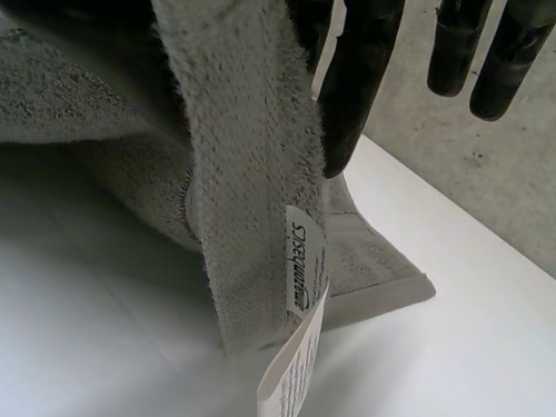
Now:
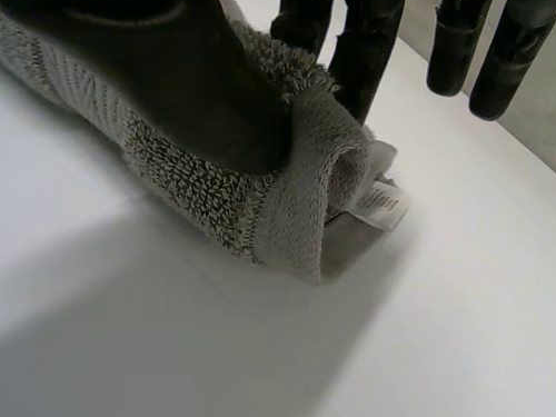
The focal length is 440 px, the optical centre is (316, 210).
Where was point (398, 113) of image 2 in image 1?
[459, 287]
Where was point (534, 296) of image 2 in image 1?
out of view
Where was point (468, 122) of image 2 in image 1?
[522, 282]
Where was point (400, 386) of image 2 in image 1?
out of view
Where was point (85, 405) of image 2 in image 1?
out of view
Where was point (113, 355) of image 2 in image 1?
out of view
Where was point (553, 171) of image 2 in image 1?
out of view
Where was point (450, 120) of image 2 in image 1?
[506, 284]
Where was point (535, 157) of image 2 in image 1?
out of view
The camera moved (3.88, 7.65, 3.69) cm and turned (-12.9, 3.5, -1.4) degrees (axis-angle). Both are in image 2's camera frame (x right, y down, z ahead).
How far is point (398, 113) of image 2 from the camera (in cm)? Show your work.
In image 1: (459, 287)
Lens distortion: small
Corrected for the turn = (459, 287) rotated by (12.9, -3.5, 1.4) degrees = (427, 190)
Parallax in y = 190 − 113 = 77 px
Pixels from centre = 190 − 210 = -20 px
Depth = (focal length × move down − pixels from centre × move ahead) / parallax = (440 × 7.65 − (-20) × 3.69) / 77 = (3366 − (-73.8)) / 77 = 3439.8 / 77 = 44.7 cm
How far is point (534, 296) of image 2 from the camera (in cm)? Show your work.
In image 1: out of view, so can't triangulate
Depth by eye ≈ 35.3 cm
